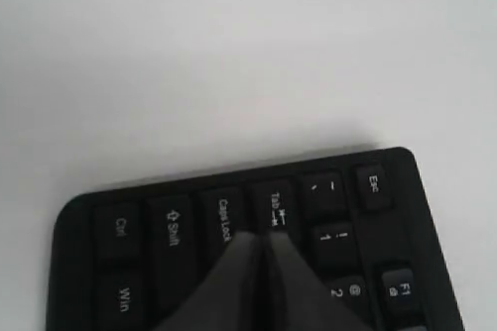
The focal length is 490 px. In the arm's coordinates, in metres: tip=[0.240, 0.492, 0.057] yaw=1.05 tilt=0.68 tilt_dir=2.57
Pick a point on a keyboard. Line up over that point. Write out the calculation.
Keyboard: at (133, 251)
Going straight down, the gripper lands at: (247, 303)
Error right in the picture ≈ -0.041 m
Error up in the picture ≈ 0.017 m
Picture right, in the arm's axes = (cos(yaw), sin(yaw)) = (cos(1.05), sin(1.05)) = (0.498, 0.867)
Picture up, in the arm's axes = (-sin(yaw), cos(yaw)) = (-0.867, 0.498)
Move = error right * picture right + error up * picture up = -0.041 * (0.498, 0.867) + 0.017 * (-0.867, 0.498) = (-0.035, -0.027) m
Target = tip + move = (0.240, 0.492) + (-0.035, -0.027) = (0.205, 0.465) m
Distance to move = sqrt((-0.035)^2 + (-0.027)^2) = 0.044 m
Lined up to begin with (within 0.02 m)? 0.044 >= 0.02, so no
